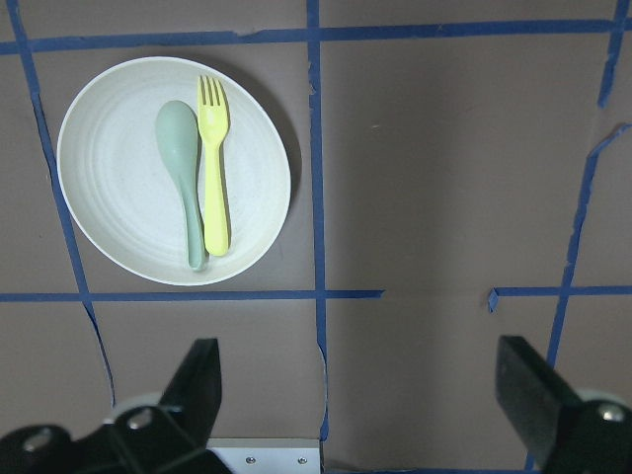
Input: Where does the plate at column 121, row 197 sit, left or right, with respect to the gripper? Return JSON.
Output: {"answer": "left"}
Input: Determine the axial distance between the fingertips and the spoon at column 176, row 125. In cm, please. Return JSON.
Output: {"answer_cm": 24.4}
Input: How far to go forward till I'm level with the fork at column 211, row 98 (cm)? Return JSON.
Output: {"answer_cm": 24.1}
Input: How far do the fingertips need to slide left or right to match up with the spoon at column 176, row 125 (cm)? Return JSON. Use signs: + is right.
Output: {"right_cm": -14.0}
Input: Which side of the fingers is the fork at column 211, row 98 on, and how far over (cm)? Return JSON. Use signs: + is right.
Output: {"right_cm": -10.8}
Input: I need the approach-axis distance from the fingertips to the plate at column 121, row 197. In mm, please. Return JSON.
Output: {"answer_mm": 263}
